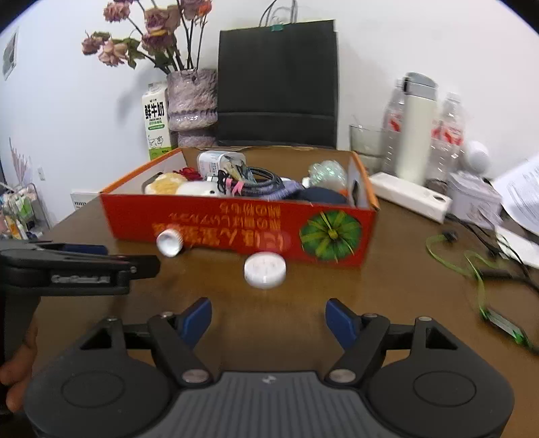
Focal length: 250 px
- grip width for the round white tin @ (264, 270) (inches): 1.6
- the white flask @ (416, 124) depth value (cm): 34.6
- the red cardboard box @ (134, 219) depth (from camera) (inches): 10.6
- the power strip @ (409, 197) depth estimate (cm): 34.9
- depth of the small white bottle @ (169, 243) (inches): 10.4
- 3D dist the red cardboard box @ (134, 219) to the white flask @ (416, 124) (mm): 458
